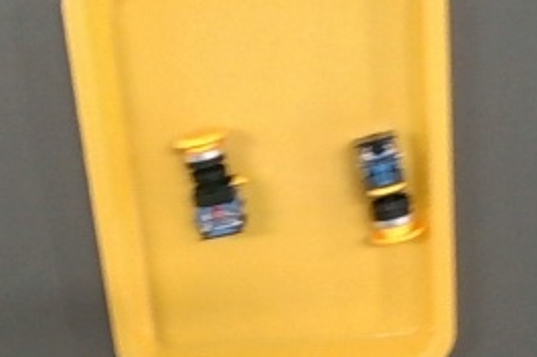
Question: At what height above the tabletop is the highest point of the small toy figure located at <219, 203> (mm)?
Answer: 33 mm

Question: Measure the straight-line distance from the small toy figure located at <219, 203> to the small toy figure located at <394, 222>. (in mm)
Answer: 129 mm

